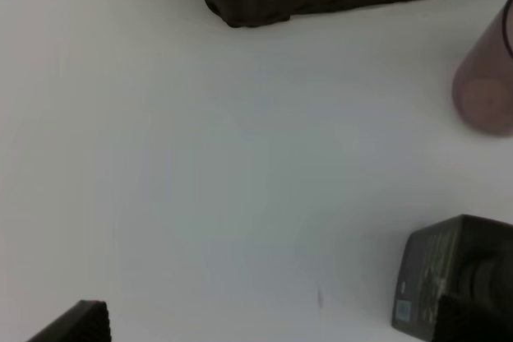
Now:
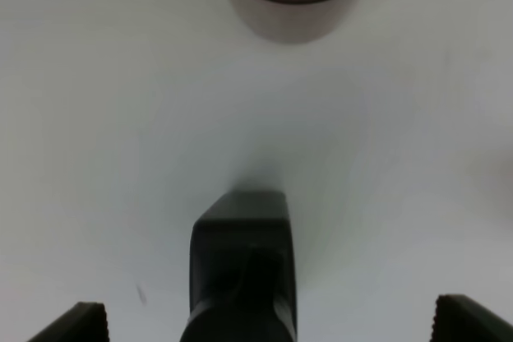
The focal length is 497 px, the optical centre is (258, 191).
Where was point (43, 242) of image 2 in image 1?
[286, 231]
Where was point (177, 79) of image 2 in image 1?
[418, 143]
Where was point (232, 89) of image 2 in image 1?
[457, 159]
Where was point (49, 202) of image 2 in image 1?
[300, 203]
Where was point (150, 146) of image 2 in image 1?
[386, 183]
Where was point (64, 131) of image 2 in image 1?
[326, 157]
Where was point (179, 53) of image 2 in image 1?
[424, 126]
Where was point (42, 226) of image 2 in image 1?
[289, 219]
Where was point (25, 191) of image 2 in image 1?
[284, 191]
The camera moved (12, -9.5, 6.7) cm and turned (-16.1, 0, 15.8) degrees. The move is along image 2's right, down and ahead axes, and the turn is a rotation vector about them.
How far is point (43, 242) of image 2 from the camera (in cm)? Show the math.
Match in image 1: (286, 231)
Lens distortion: small
Without the rotation = (286, 231) rotated by (16.1, 0, -15.8) degrees = (277, 82)
Parallax in x = 277 - 43 = 234 px
Pixels from centre = 277 - 258 = 19 px
Depth = (focal length * move right - pixels from centre * move ahead) / parallax = (497 * 12 - 19 * 6.7) / 234 = (5964 - 127.3) / 234 = 5836.7 / 234 = 24.9 cm
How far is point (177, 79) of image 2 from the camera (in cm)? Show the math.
Match in image 1: (418, 143)
Lens distortion: small
Without the rotation = (418, 143) rotated by (16.1, 0, -15.8) degrees = (390, -51)
Parallax in x = 390 - 177 = 213 px
Pixels from centre = 390 - 258 = 132 px
Depth = (focal length * move right - pixels from centre * move ahead) / parallax = (497 * 12 - 132 * 6.7) / 213 = (5964 - 884.4) / 213 = 5079.6 / 213 = 23.8 cm
